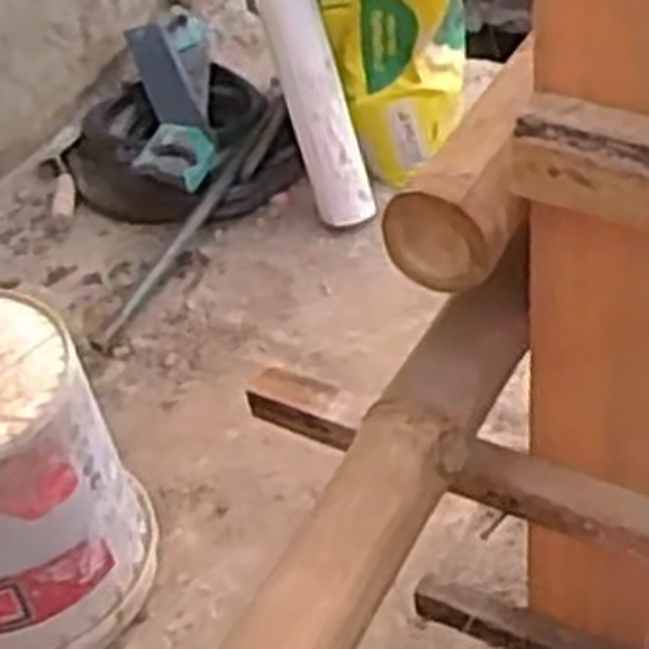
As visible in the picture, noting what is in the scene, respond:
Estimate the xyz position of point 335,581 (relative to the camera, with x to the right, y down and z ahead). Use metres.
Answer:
(0.007, 0.148, 0.730)

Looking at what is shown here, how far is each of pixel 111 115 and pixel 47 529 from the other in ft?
3.250

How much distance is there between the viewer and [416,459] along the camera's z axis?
770 millimetres

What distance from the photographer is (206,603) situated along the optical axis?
158.8cm

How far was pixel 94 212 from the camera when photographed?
212.9cm

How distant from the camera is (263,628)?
28.14 inches

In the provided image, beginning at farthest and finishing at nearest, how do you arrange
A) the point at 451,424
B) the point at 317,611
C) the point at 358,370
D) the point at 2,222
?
the point at 2,222
the point at 358,370
the point at 451,424
the point at 317,611

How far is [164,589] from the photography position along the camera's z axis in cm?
160.5

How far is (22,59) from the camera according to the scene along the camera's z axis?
7.361ft

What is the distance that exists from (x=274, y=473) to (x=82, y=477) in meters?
0.362

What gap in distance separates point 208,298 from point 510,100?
1224mm

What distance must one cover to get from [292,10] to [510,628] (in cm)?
110.4

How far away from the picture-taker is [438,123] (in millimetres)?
2019

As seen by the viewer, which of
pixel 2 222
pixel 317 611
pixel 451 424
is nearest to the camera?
pixel 317 611

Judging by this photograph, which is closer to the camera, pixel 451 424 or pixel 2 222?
pixel 451 424

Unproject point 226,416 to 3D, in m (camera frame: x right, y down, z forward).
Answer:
(-0.134, 0.129, 1.789)

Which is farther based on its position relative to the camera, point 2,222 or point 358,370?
point 2,222

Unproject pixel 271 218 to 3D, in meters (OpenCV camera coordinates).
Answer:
(-0.084, -0.172, 2.062)

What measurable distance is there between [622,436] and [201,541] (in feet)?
2.902

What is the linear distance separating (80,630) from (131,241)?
0.762 meters

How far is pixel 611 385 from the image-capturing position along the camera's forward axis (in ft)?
2.784

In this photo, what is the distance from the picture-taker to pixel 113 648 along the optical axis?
1566 mm
